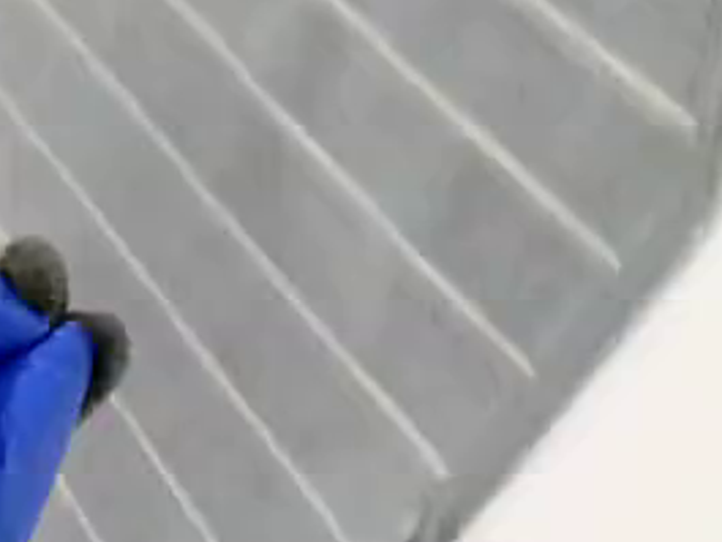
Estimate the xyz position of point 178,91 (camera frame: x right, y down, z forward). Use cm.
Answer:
(-4.2, -4.2, 28.2)

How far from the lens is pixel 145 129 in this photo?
0.29 m

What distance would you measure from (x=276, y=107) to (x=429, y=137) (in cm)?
3.9

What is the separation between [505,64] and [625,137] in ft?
0.09

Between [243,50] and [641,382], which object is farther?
[243,50]

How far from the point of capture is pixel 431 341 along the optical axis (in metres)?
0.24

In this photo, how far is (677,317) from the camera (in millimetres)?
219

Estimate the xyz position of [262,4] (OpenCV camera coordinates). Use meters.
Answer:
(-0.021, -0.059, 0.271)

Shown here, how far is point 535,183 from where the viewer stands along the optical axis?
0.23 m

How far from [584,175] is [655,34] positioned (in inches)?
1.06

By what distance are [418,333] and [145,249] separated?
0.07 m

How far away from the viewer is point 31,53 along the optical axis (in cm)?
30.8

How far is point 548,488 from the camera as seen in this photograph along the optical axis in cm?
22.8

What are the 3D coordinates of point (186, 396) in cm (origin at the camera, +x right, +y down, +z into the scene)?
(-3.9, 2.8, 27.3)

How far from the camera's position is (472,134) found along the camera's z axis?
24.1 cm

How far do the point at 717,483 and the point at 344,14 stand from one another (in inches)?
4.52

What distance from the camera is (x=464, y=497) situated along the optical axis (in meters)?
0.24

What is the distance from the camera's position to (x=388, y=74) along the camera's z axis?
0.826ft

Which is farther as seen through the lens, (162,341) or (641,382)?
(162,341)

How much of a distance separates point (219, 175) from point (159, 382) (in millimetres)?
49
